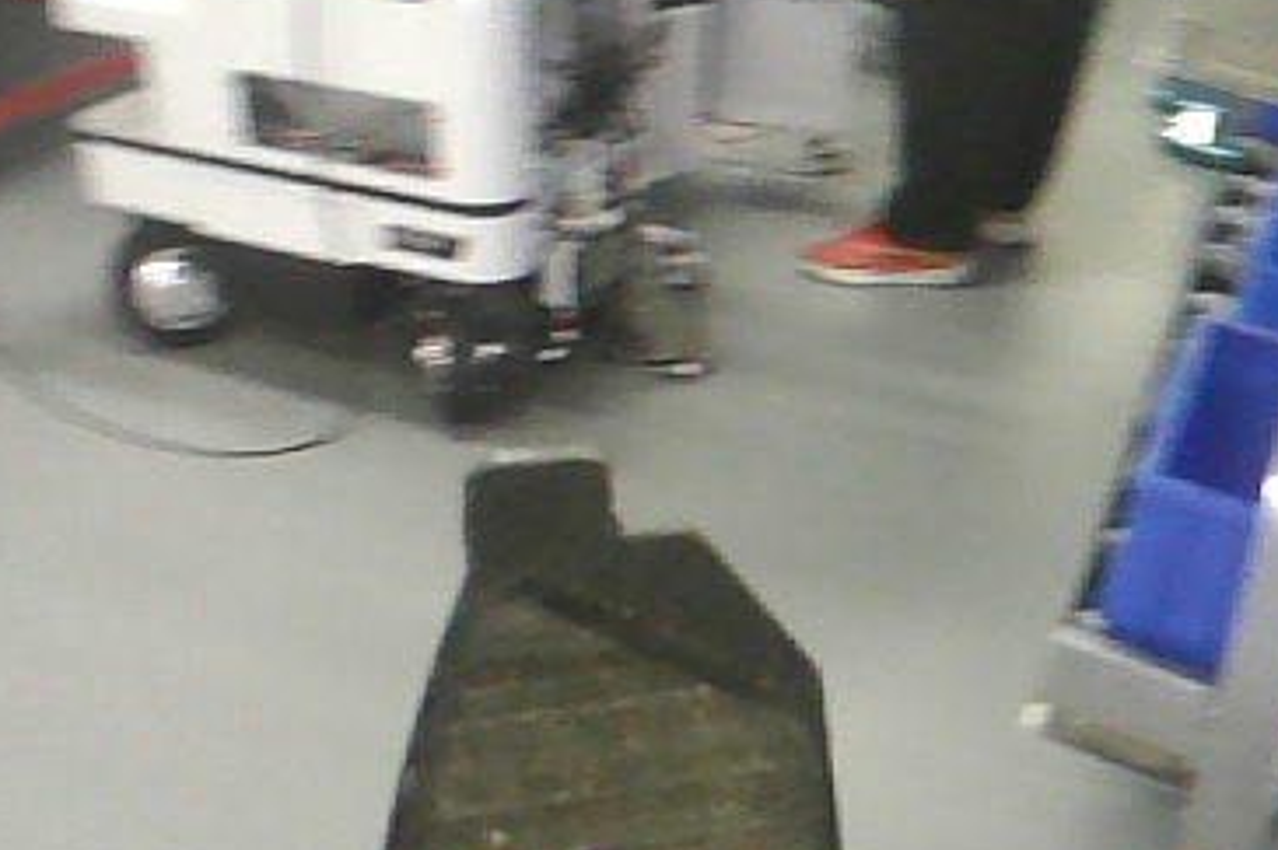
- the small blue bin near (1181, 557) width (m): 0.08
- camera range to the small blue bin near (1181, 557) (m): 1.30
